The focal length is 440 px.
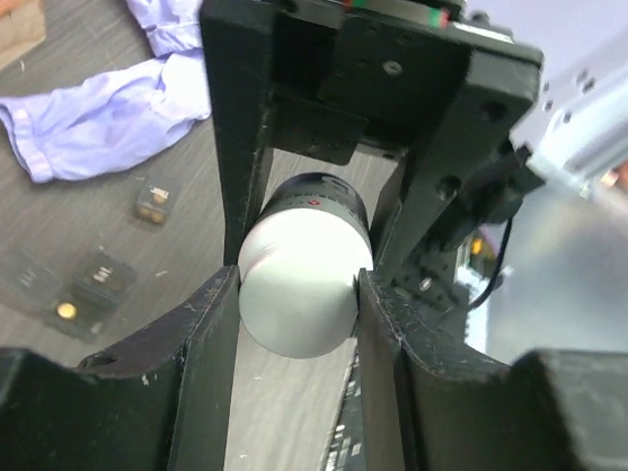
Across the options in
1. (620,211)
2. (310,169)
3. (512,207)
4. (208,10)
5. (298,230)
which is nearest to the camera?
(208,10)

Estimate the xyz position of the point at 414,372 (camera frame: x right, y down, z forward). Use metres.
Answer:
(0.016, 0.022, 0.071)

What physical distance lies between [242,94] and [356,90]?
0.135 ft

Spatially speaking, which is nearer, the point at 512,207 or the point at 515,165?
the point at 515,165

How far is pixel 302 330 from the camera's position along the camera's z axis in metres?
0.144

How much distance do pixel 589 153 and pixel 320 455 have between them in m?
0.627

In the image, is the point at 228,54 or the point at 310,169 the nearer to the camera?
the point at 228,54

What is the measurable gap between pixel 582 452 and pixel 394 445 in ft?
0.172

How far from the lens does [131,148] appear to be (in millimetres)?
368

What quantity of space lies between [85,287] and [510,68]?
290mm

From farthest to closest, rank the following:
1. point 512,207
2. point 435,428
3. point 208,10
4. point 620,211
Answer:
1. point 620,211
2. point 512,207
3. point 208,10
4. point 435,428

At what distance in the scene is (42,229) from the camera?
0.331 metres

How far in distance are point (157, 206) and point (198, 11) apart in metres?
0.264

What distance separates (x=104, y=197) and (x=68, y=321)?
111 millimetres

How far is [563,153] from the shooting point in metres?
0.377

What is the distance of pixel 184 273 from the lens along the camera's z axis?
360 mm

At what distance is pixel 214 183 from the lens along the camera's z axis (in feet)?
1.377

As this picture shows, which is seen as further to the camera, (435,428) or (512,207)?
(512,207)

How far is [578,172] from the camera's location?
2.333 ft

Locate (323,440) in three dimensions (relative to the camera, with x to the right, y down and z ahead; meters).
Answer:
(0.007, 0.155, 0.335)

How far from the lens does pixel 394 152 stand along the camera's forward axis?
0.659 ft

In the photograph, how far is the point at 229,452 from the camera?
12.01 inches

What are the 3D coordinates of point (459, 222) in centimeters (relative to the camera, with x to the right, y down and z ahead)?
(14.6, -1.3, 44.8)
